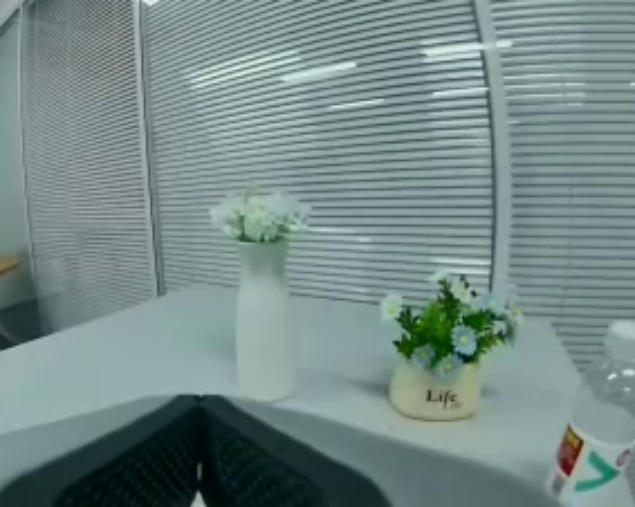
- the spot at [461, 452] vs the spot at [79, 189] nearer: the spot at [461, 452]
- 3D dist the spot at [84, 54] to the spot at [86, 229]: 857mm
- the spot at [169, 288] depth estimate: 1213mm
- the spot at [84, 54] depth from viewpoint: 1150mm
